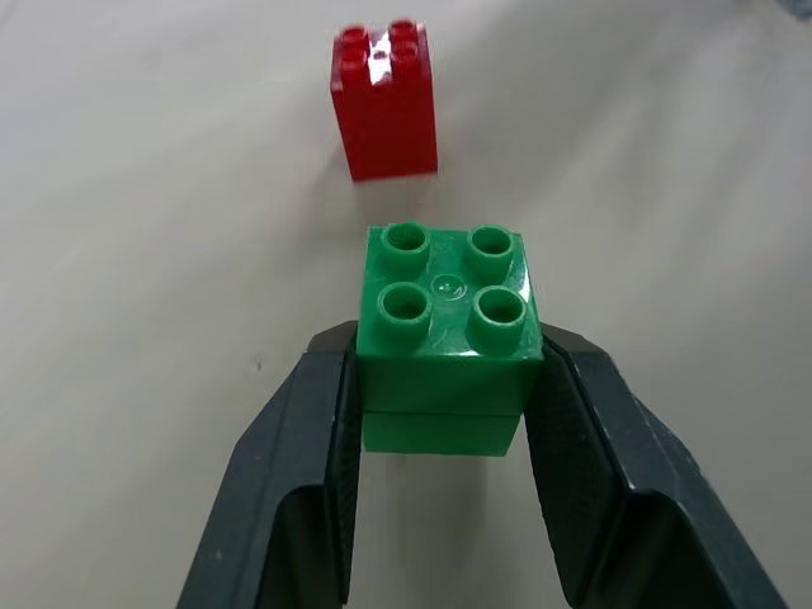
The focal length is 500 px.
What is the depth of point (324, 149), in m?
0.196
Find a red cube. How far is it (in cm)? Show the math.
Location: (382, 69)
Edge pixels: (375, 32), (391, 177)
Size in pixels = sqrt((391 - 375)^2 + (177 - 32)^2) = 146 px
Real size: about 4.9 cm
Distance = focal length * real size / size in pixels = 500 * 4.9 / 146 = 16.8 cm
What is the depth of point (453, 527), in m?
0.096
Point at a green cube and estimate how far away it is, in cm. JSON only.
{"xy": [449, 333], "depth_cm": 8.1}
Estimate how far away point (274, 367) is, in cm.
14.1
